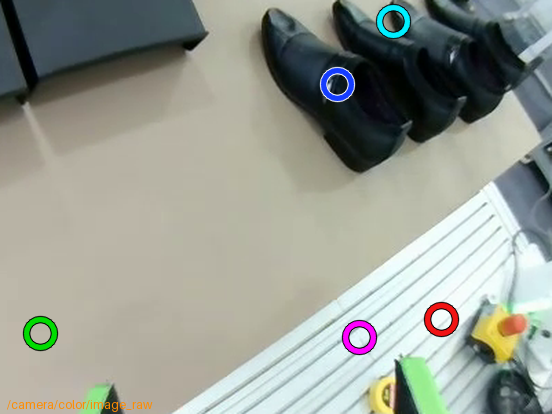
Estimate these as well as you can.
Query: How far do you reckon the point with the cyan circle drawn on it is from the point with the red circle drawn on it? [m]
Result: About 0.546 metres.
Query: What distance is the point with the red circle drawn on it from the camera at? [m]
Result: 0.830 metres or so.
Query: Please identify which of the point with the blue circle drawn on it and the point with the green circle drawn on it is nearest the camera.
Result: That's the point with the green circle drawn on it.
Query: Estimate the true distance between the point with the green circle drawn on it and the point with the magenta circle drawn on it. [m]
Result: ~0.483 metres
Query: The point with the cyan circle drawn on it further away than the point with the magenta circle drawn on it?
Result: Yes
